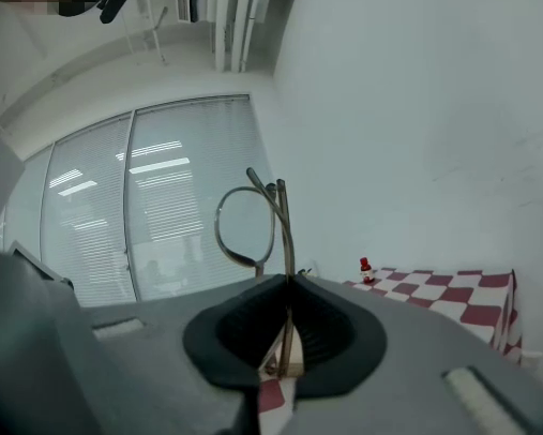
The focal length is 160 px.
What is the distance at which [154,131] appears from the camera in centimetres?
105.2

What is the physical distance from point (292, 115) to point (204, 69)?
1.096 m

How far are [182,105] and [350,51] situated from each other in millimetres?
1332

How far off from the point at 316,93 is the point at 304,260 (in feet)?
3.527

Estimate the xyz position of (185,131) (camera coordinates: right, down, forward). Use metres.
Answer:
(-0.689, -0.651, 1.097)

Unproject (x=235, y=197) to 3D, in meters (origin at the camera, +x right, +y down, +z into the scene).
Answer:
(-0.250, -0.132, 1.094)

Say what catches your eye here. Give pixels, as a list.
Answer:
- glasses [252, 223]

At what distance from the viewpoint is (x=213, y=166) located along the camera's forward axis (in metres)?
1.099

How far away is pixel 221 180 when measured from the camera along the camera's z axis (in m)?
1.096

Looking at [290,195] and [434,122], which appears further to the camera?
[290,195]

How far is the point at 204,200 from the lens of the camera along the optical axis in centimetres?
105.7

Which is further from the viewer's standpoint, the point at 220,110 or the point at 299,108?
the point at 220,110

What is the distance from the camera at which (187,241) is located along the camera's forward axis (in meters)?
1.004

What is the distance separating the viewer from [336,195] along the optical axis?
2.751ft

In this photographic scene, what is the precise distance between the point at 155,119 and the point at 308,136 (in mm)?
1258

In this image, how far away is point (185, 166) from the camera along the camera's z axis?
3.492 ft

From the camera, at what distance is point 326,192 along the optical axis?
3.064 feet

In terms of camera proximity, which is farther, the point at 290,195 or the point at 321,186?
the point at 290,195
